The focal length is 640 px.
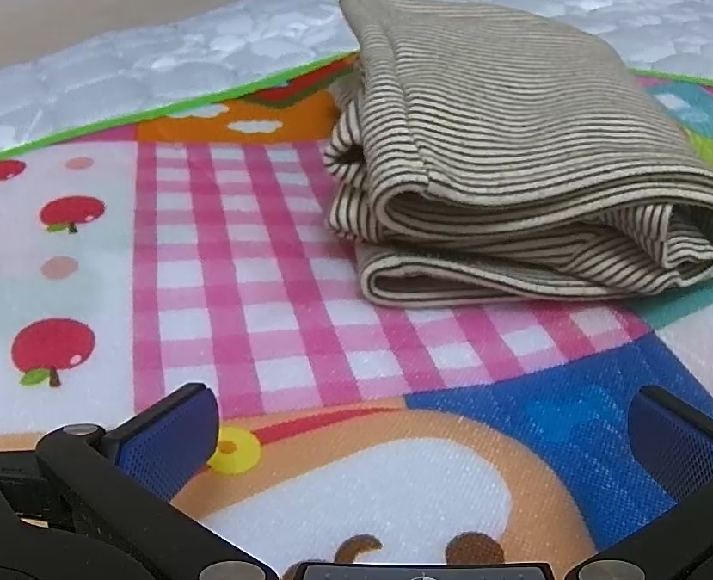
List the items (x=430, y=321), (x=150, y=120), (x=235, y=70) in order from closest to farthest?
(x=430, y=321) < (x=150, y=120) < (x=235, y=70)

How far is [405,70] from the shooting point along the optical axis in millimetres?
246

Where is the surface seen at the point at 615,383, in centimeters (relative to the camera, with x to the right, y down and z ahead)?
(8.8, 3.3, 20.8)

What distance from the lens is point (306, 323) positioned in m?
0.226

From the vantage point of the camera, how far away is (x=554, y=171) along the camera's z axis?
0.710 feet

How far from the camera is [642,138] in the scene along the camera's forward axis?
22.7cm

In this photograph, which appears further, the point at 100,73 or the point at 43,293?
the point at 100,73

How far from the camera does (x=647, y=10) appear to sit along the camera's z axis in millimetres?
554

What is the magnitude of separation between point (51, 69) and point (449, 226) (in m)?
0.422

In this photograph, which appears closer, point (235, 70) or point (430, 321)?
point (430, 321)

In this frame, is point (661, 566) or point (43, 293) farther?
point (43, 293)

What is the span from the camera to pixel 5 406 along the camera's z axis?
178mm

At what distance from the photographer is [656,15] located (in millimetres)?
541

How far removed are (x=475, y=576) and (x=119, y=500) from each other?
4.6 cm

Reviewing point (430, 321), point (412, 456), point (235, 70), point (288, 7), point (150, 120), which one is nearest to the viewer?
point (412, 456)

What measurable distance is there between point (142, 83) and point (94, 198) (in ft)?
0.650

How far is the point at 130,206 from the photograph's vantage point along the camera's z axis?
0.268 meters

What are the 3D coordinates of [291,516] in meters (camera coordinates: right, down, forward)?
(-0.018, 0.060, 0.164)

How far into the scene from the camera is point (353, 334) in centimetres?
22.4

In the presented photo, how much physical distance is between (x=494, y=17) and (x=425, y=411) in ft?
0.756

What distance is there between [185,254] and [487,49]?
158 millimetres

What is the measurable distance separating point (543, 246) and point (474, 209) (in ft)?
0.109

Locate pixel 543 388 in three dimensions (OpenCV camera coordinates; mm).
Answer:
(63, 34, 210)
